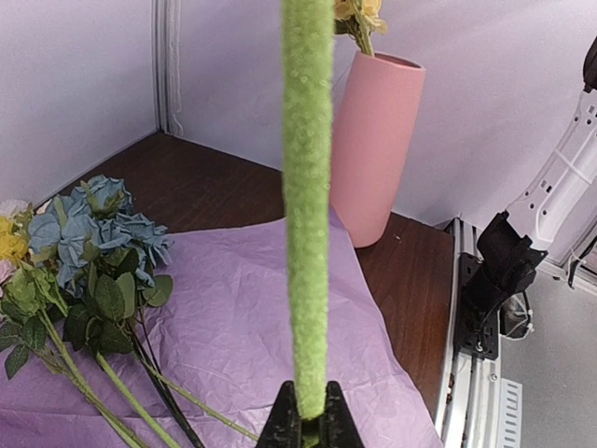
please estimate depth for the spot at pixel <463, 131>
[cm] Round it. The depth of the spot at pixel <463, 131> is 48 cm.
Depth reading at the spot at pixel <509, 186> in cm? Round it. The z-distance from the camera to the spot at pixel <509, 186> is 50 cm.
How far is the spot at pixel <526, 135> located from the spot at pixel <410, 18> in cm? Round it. The straight-line distance between the spot at pixel <526, 135> and the spot at pixel <410, 18> is 28 cm.
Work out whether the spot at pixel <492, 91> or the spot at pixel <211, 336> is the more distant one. Between the spot at pixel <211, 336> and the spot at pixel <492, 91>, the one that lies farther from the camera is the spot at pixel <492, 91>.
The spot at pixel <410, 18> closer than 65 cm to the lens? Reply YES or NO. YES
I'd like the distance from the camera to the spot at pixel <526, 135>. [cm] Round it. The spot at pixel <526, 135> lies at roughly 43 cm from the camera.
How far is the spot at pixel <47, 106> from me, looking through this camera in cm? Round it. The distance from the camera to the spot at pixel <47, 106> is 40 cm.
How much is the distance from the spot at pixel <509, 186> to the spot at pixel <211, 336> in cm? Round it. The distance separating the spot at pixel <509, 186> and the spot at pixel <211, 336> is roughly 55 cm.
